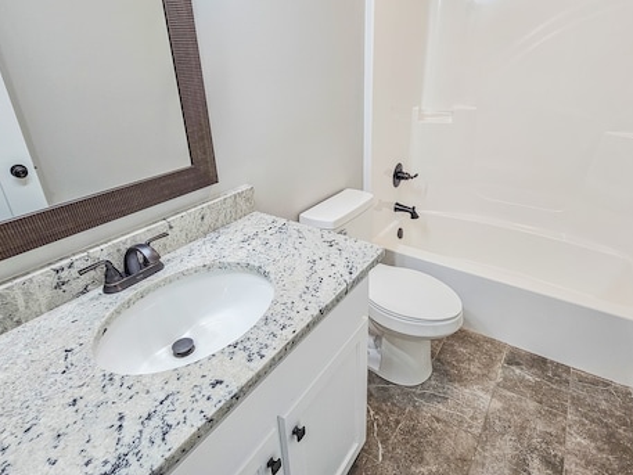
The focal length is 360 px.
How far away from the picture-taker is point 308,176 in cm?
156

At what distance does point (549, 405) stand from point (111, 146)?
1.89 meters

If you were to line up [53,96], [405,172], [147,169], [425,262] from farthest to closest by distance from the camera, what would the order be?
[405,172], [425,262], [147,169], [53,96]

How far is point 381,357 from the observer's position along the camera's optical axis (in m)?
1.72

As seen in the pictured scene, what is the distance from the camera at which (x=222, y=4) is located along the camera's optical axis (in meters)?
1.04

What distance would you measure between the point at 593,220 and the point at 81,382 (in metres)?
2.49

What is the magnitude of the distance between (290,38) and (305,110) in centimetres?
27

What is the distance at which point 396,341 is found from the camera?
5.36ft

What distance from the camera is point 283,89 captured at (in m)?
1.32

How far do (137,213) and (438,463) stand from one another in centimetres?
135

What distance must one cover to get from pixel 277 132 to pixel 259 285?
643 millimetres

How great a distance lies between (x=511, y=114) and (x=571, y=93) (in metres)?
0.31

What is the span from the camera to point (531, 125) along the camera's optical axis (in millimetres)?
2073

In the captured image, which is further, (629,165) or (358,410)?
(629,165)

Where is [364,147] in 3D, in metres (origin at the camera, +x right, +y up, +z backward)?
(0.26, 0.48, -1.88)

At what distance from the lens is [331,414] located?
106 cm

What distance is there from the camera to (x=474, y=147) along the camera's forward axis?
2.28 metres

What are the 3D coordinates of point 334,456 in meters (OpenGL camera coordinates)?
(0.06, -0.65, -1.15)

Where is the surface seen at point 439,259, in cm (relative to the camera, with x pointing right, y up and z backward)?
(66, -11, -191)

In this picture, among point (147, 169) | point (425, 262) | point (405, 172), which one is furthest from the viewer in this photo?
point (405, 172)

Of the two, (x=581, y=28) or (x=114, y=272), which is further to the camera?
(x=581, y=28)

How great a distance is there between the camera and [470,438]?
1.46 metres

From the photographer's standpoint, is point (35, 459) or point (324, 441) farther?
point (324, 441)
